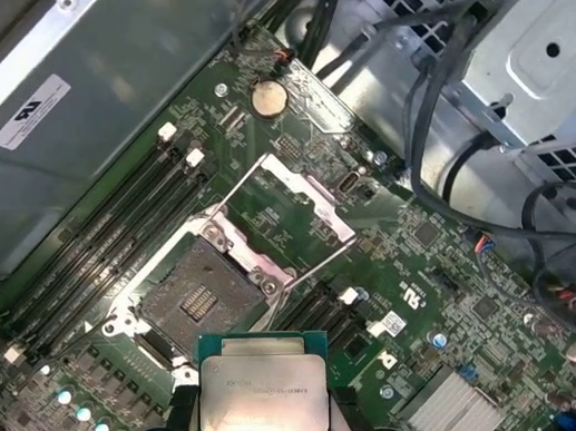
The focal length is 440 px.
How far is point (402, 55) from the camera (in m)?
0.27
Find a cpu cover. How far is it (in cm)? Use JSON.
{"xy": [284, 177], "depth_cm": 25.8}
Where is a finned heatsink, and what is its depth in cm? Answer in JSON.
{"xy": [451, 408], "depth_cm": 25.9}
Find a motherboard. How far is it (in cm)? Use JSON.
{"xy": [441, 296], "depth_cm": 26.5}
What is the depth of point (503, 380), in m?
0.27
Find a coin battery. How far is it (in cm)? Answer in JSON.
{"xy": [271, 97], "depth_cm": 25.1}
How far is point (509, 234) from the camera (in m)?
0.25
